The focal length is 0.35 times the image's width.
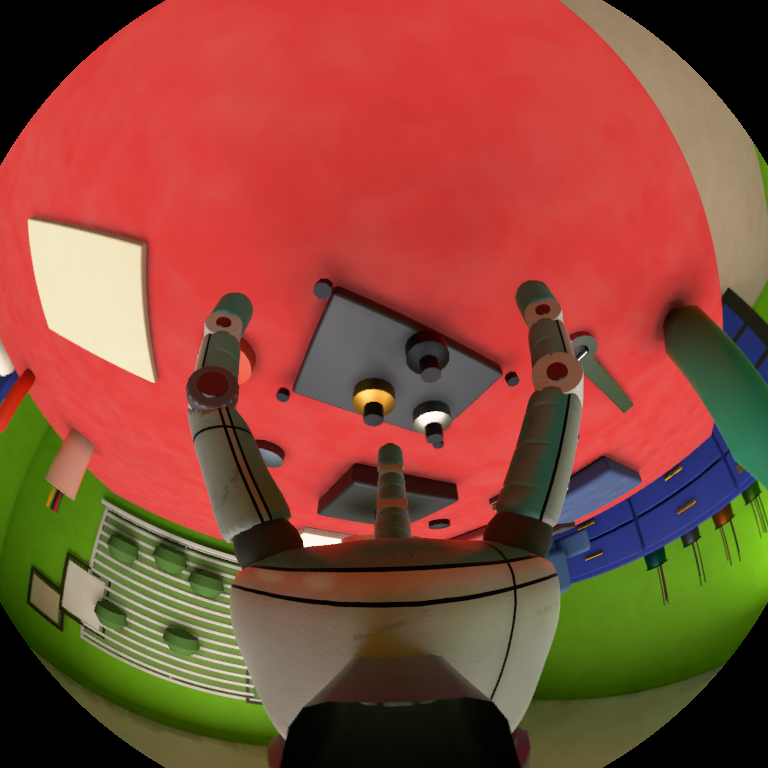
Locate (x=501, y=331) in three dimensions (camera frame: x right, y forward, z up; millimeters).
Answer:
(79, 166, 35)

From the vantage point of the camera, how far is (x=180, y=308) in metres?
0.146

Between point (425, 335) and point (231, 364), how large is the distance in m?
0.107

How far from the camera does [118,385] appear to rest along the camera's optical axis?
201 mm

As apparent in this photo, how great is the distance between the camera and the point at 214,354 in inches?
2.61

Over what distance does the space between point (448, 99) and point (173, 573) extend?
2709 millimetres

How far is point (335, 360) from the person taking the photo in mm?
169

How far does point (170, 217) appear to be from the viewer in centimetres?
10.0

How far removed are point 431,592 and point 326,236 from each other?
0.147 metres

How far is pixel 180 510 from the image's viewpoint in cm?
59.3

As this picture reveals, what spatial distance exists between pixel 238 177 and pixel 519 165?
0.472 feet

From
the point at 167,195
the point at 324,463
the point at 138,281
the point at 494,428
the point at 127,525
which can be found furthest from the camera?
the point at 127,525

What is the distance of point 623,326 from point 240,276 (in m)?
0.286

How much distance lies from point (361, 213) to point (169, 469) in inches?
19.92

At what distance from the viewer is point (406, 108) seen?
75 millimetres

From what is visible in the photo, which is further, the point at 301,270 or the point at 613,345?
the point at 613,345

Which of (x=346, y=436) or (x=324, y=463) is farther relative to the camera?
(x=324, y=463)

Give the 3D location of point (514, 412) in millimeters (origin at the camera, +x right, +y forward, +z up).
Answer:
(122, 228, -27)

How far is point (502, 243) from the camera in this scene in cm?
12.3

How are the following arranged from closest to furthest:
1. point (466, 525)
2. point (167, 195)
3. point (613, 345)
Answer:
1. point (167, 195)
2. point (613, 345)
3. point (466, 525)

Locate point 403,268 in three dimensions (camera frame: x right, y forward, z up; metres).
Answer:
(0.011, 0.137, 0.064)

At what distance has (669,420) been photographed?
10.53 inches

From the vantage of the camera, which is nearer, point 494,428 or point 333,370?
point 333,370
